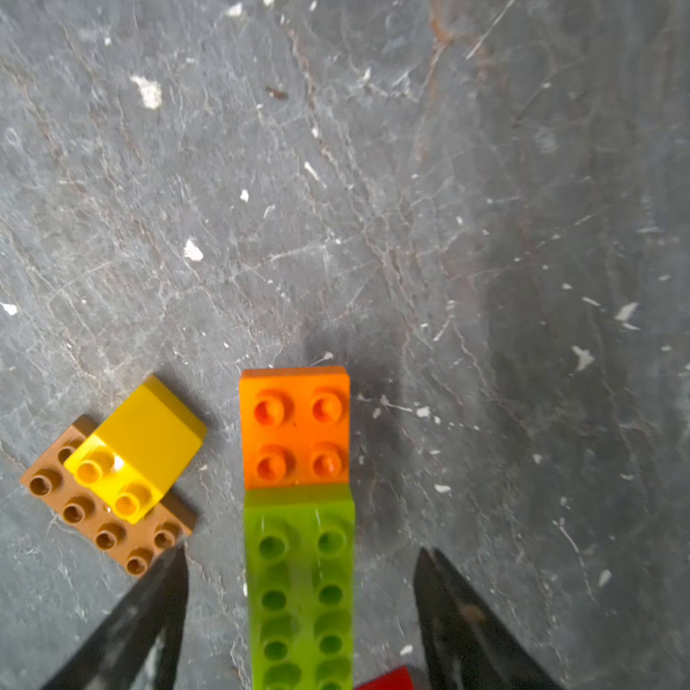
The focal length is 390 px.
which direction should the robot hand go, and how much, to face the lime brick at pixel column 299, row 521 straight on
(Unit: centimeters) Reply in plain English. 0.3 cm left and 0.2 cm up should do it.
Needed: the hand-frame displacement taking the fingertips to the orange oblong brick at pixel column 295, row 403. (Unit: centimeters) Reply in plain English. Go 0.4 cm left, 2.6 cm up and 2.8 cm forward.
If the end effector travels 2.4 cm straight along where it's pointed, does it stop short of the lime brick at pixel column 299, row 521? no
